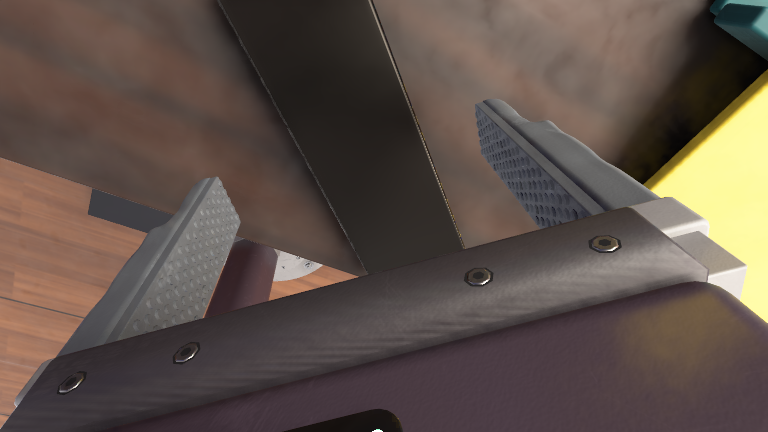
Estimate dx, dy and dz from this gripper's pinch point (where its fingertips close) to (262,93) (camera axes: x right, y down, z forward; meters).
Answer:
(-0.049, -0.041, 0.036)

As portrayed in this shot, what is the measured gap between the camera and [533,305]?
0.06 meters

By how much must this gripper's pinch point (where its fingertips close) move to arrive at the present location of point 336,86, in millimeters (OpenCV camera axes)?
(-8, -38, 13)

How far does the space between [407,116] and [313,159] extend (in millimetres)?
51

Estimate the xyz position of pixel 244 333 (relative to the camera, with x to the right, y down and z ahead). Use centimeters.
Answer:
(-2.4, 2.0, 7.2)

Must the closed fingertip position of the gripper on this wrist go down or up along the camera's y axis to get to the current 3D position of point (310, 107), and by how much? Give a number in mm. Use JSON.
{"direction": "up", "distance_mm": 29}

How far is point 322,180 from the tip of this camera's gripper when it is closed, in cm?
4.1

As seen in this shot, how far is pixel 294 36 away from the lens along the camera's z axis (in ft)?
0.61

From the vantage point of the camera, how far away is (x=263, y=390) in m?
0.06

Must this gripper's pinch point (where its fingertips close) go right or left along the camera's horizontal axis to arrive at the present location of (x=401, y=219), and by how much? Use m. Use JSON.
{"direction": "right", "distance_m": 0.023}

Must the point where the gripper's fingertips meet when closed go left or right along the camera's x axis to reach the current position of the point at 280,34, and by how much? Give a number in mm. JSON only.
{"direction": "left", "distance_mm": 31}

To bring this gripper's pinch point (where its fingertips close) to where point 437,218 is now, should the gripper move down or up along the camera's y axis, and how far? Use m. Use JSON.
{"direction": "down", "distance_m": 0.023}

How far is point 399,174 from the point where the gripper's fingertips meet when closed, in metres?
0.04

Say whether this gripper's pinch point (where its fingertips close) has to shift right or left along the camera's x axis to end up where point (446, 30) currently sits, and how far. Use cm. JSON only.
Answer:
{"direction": "right", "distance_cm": 4.5}

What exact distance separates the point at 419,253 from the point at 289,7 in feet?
0.47

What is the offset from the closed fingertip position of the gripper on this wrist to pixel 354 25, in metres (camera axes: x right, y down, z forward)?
(0.001, -0.061, 0.001)

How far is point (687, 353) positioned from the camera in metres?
0.05

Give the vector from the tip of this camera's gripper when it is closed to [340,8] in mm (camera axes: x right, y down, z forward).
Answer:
(-5, -66, -3)

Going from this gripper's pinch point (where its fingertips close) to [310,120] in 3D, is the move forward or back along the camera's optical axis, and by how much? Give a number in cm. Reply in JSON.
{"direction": "forward", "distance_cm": 2.0}

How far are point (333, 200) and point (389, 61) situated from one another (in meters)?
0.08
